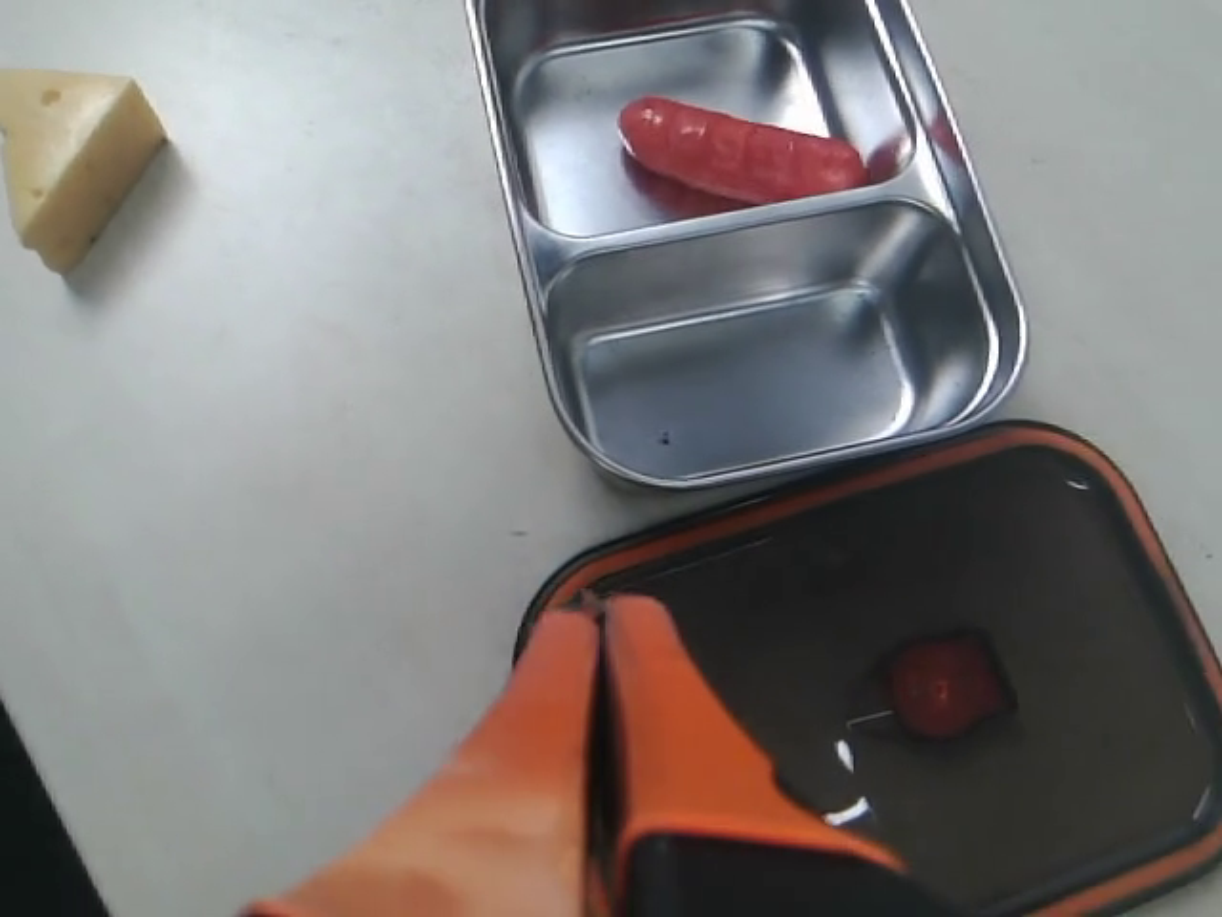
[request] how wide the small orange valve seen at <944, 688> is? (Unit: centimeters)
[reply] 3.9cm
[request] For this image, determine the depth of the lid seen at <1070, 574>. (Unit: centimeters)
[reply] 33.2cm
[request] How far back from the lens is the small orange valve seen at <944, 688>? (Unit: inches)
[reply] 12.3in
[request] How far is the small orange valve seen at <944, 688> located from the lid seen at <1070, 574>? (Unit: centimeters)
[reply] 6.5cm
